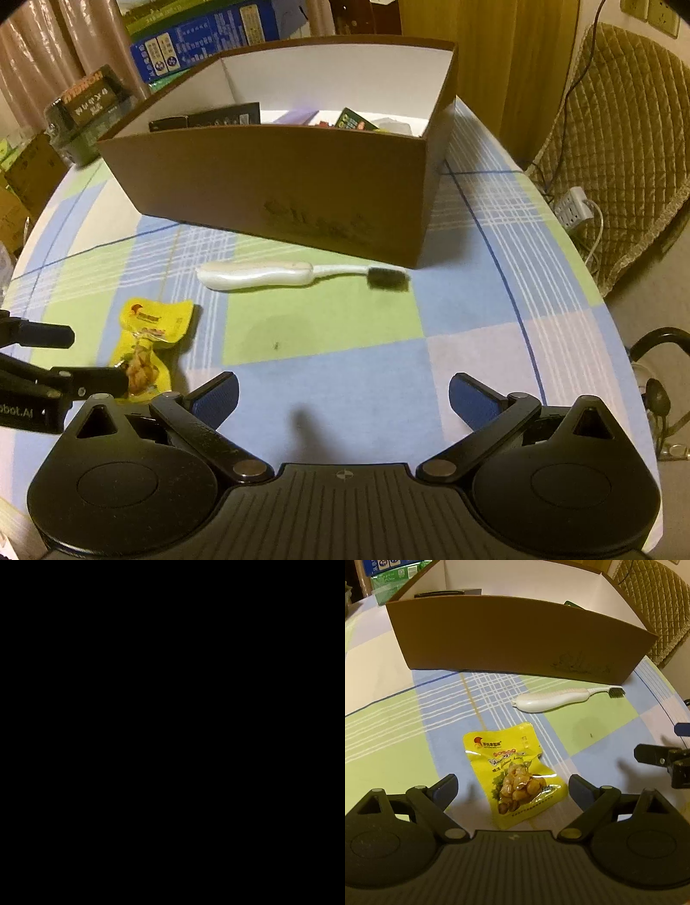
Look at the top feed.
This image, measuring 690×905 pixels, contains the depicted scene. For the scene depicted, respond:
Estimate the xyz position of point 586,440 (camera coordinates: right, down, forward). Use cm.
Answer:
(5.8, 3.4, 5.5)

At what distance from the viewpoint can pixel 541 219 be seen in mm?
261

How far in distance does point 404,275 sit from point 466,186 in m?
0.135

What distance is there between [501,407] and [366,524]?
68mm

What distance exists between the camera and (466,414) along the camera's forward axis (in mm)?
115

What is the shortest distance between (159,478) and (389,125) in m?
0.293

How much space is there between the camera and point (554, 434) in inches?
2.37

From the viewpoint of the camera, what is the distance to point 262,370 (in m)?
0.216

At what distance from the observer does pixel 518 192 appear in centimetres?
28.3

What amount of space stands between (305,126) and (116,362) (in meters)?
0.225

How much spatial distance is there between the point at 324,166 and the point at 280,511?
0.184 m

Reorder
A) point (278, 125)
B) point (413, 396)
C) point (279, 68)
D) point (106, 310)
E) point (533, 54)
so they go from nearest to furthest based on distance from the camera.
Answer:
1. point (278, 125)
2. point (413, 396)
3. point (106, 310)
4. point (279, 68)
5. point (533, 54)

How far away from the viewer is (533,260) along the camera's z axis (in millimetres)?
237

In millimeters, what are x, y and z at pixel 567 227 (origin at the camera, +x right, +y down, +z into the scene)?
(473, -150, 555)

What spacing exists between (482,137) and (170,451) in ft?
1.381

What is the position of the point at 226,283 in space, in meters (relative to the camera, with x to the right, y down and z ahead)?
(-0.095, -0.012, 0.249)

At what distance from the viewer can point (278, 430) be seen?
0.192 meters

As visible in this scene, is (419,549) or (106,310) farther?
(106,310)

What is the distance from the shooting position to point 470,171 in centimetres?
30.5

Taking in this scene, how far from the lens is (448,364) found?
0.665ft

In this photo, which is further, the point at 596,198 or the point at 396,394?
the point at 596,198

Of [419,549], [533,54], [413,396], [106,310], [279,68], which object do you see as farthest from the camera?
[533,54]

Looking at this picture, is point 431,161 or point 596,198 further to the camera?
point 596,198
